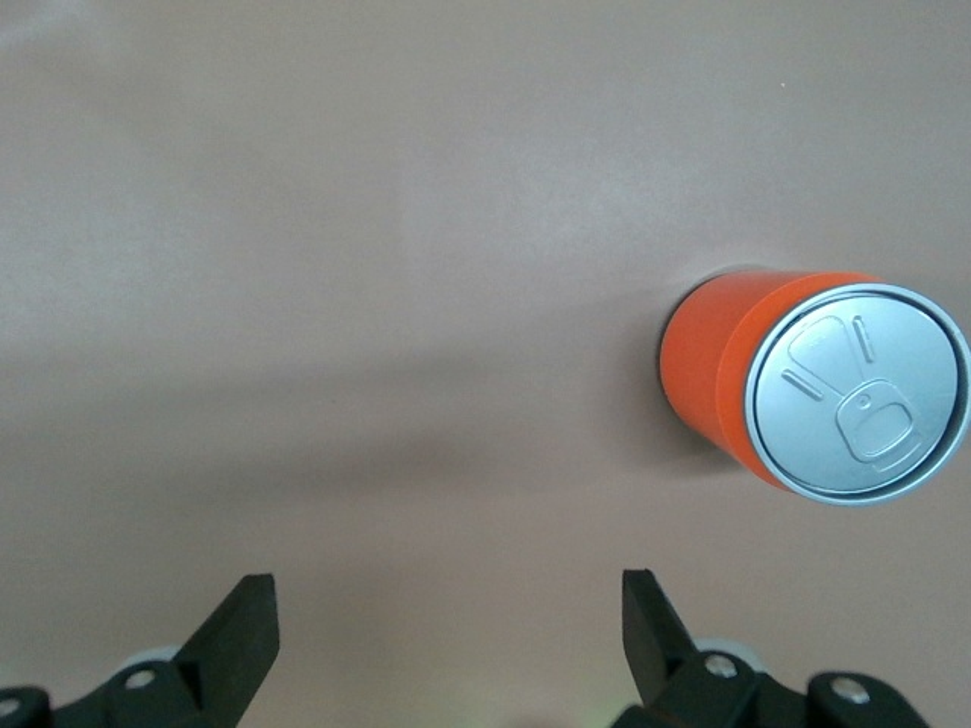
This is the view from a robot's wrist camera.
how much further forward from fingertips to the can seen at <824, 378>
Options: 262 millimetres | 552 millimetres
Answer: 262 millimetres
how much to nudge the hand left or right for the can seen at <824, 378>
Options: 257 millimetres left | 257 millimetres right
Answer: 257 millimetres right
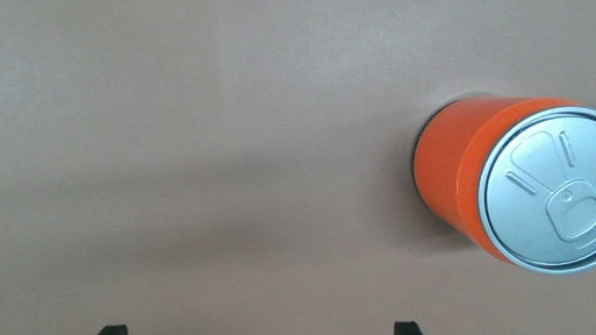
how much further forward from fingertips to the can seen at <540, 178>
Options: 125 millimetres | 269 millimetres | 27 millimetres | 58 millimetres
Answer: 269 millimetres
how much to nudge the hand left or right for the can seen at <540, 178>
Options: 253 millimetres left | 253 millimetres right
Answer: 253 millimetres right
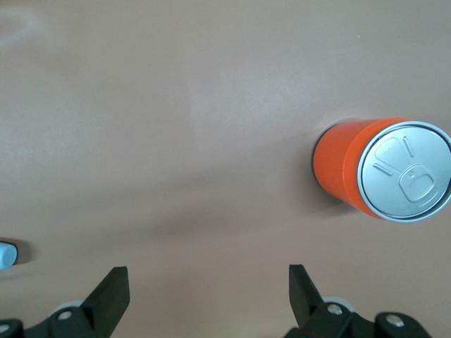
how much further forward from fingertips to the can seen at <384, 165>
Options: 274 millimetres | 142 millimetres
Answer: 274 millimetres
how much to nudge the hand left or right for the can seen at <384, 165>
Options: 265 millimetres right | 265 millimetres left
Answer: 265 millimetres right
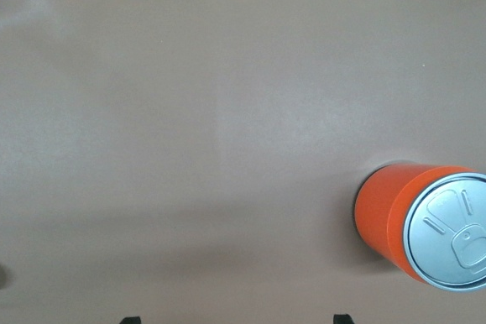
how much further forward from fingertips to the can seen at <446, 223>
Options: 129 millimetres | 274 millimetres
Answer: 274 millimetres
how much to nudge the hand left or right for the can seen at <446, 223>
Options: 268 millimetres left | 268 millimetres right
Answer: 268 millimetres right
